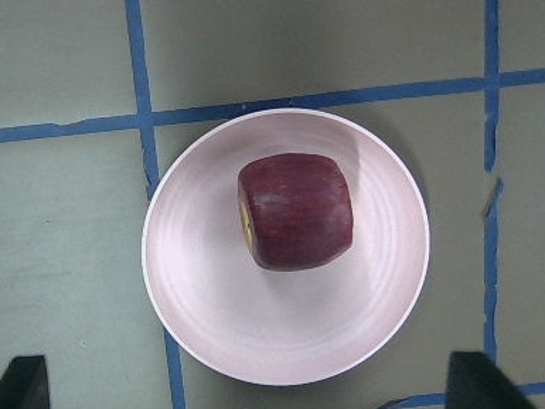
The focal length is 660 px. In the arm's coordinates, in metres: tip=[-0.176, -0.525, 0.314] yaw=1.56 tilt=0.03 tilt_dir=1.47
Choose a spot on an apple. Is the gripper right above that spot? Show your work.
Apple: at (292, 194)
Where the gripper would land: (211, 173)
Offset right in the image ~ 0.047 m
Offset up in the image ~ -0.003 m
Image right, in the arm's axes = (cos(yaw), sin(yaw)) = (cos(1.56), sin(1.56)) = (0.011, 1.000)
Image up, in the arm's axes = (-sin(yaw), cos(yaw)) = (-1.000, 0.011)
Move = offset right * image right + offset up * image up = 0.047 * (0.011, 1.000) + (-0.003) * (-1.000, 0.011) = (0.004, 0.047) m
Goal = tip + move = (-0.176, -0.525) + (0.004, 0.047) = (-0.172, -0.478) m
Length of the move = sqrt(0.004**2 + 0.047**2) = 0.047 m
Lined up (within 0.02 m)? 0.047 >= 0.02, so no
